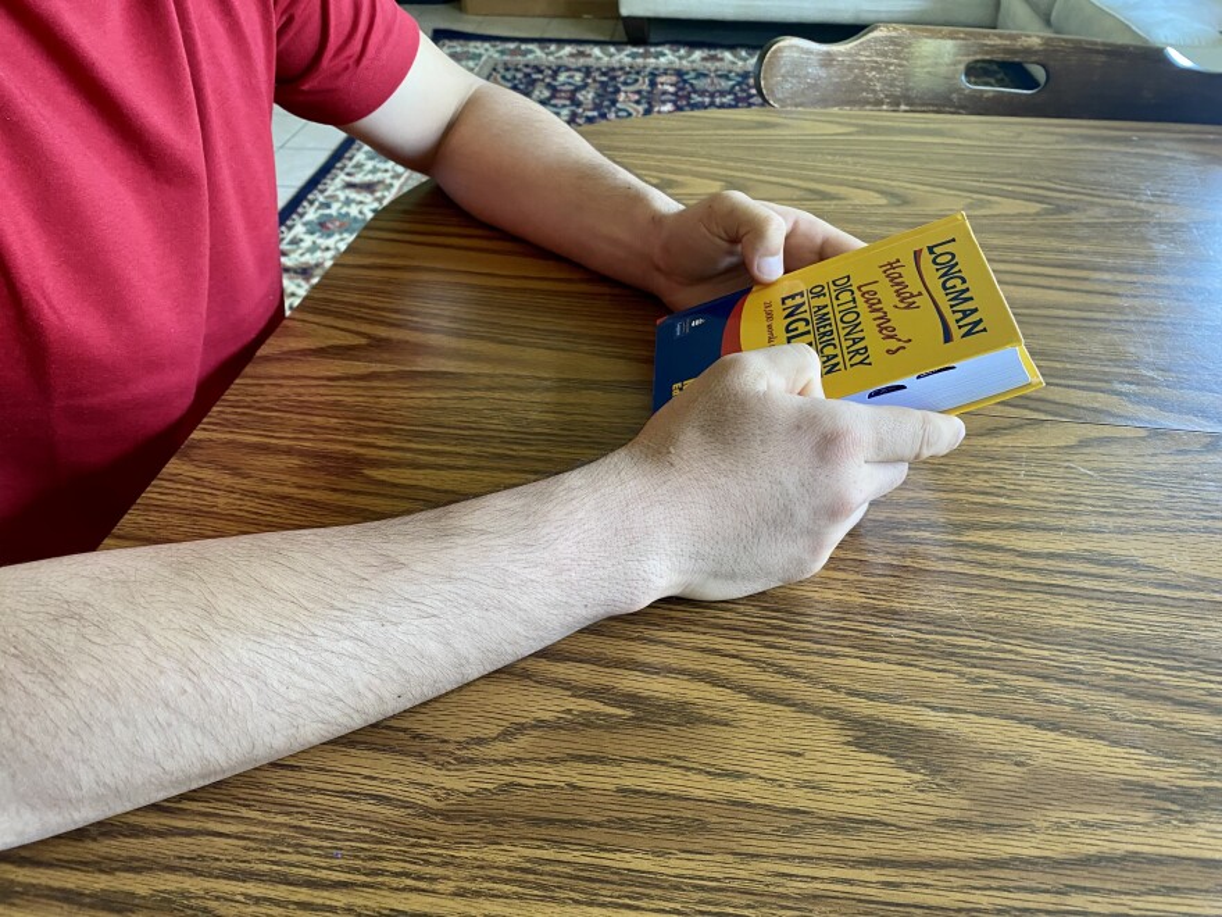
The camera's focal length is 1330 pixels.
the yellow book cover distance from lens:
55 centimetres
the spot at (629, 349) vs the spot at (751, 577) nearer camera:
the spot at (751, 577)
depth at the spot at (6, 593):
48 centimetres
the spot at (292, 677) depth (from camera):
47 centimetres
